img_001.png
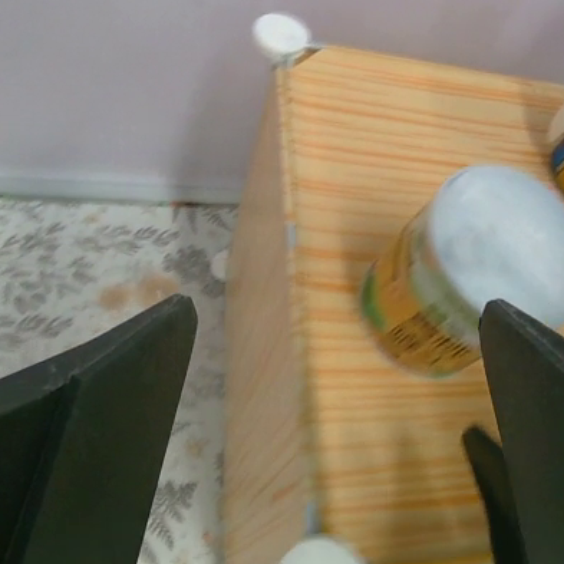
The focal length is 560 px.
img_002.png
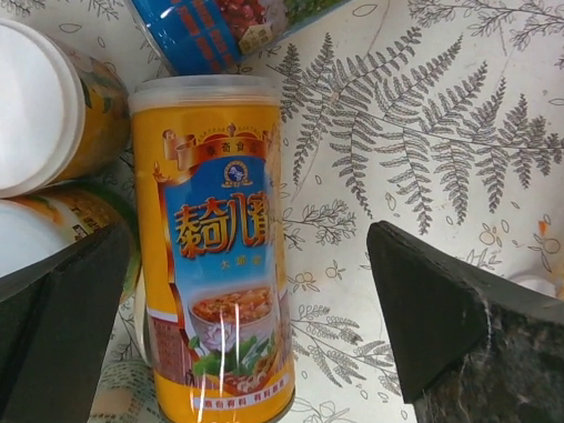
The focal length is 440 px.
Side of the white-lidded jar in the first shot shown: right.
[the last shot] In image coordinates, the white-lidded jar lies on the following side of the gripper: left.
